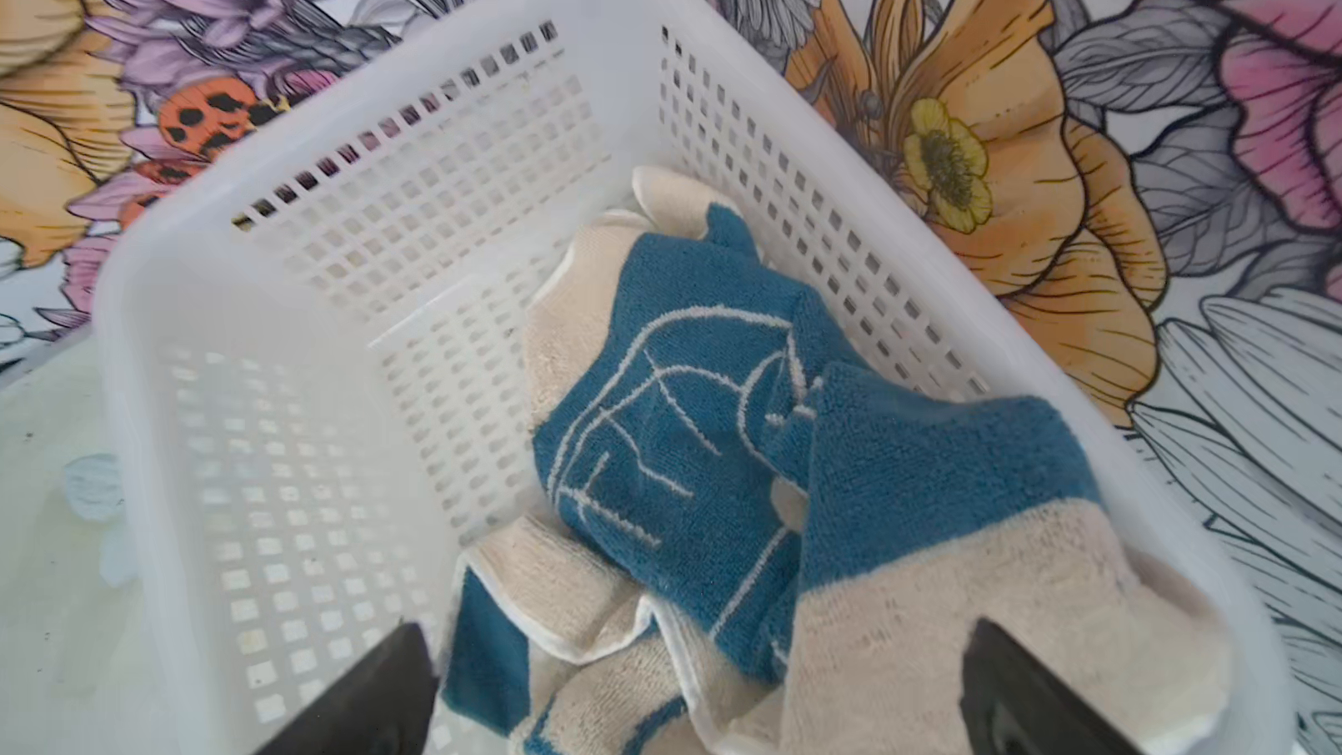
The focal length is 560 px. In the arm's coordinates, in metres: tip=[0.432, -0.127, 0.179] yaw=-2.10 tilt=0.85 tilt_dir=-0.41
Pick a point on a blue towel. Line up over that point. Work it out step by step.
Blue towel: pixel (691, 428)
Spot straight below the gripper: (730, 609)
Error right in the picture ≈ -0.016 m
Error up in the picture ≈ 0.063 m
Picture right, in the arm's axes = (cos(yaw), sin(yaw)) = (cos(-2.10), sin(-2.10)) = (-0.505, -0.863)
Picture up, in the arm's axes = (-sin(yaw), cos(yaw)) = (0.863, -0.505)
Move = error right × picture right + error up × picture up = -0.016 × (-0.505, -0.863) + 0.063 × (0.863, -0.505) = (0.062, -0.018) m
Target = tip + move = (0.432, -0.127) + (0.062, -0.018) = (0.494, -0.145) m
Distance to move = √(0.062² + (-0.018)²) = 0.065 m
Lined up before moving (within 0.02 m)? 0.065 ≥ 0.02, so no
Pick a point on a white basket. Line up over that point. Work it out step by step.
White basket: pixel (258, 342)
Spot straight below the gripper: (730, 609)
Error right in the picture ≈ -0.207 m
Error up in the picture ≈ 0.102 m
Picture right, in the arm's axes = (cos(yaw), sin(yaw)) = (cos(-2.10), sin(-2.10)) = (-0.505, -0.863)
Picture up, in the arm's axes = (-sin(yaw), cos(yaw)) = (0.863, -0.505)
Move = error right × picture right + error up × picture up = -0.207 × (-0.505, -0.863) + 0.102 × (0.863, -0.505) = (0.193, 0.127) m
Target = tip + move = (0.432, -0.127) + (0.193, 0.127) = (0.625, 0.000) m
Distance to move = √(0.193² + 0.127²) = 0.231 m
Lined up before moving (within 0.02 m)? 0.231 ≥ 0.02, so no
